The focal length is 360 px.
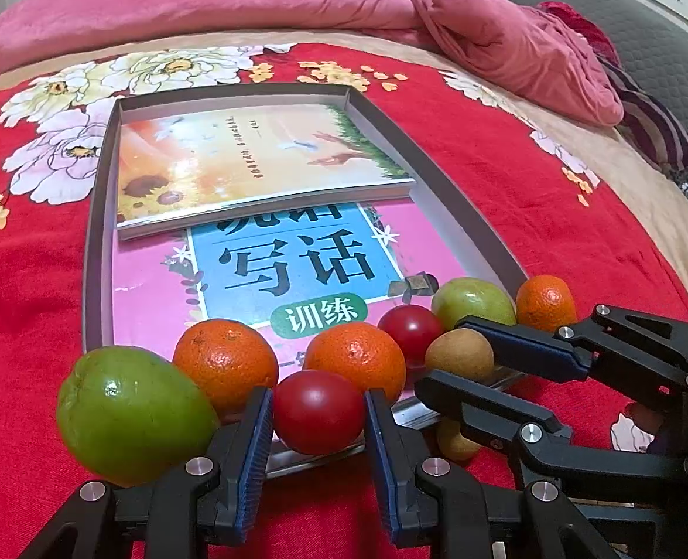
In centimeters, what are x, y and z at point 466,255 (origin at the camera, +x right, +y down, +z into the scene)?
(8.2, -1.7, 23.2)

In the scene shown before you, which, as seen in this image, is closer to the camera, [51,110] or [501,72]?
[51,110]

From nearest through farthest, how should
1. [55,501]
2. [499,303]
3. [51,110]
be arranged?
[55,501]
[499,303]
[51,110]

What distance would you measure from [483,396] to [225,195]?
0.576 ft

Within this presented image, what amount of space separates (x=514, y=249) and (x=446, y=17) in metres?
0.553

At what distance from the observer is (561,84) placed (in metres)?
0.569

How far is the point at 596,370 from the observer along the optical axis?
121 mm

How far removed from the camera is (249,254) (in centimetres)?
19.4

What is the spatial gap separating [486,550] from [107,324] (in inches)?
6.61

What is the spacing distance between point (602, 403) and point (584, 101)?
718 mm

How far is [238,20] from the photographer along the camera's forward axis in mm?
499

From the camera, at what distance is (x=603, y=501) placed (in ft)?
0.230

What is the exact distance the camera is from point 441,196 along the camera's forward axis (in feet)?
0.818

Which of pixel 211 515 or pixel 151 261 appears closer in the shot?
pixel 211 515

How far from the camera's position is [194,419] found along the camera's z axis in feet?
0.290

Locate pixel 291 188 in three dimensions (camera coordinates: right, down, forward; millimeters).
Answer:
(-33, -57, 221)

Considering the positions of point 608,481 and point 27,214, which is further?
point 27,214

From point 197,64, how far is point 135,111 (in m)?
0.149

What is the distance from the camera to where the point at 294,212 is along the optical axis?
22.3cm

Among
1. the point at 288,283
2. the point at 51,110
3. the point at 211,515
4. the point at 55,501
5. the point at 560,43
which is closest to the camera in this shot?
the point at 211,515

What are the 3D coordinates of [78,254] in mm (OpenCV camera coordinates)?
(-150, -17, 165)

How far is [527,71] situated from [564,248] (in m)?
0.487

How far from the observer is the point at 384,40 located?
24.61 inches
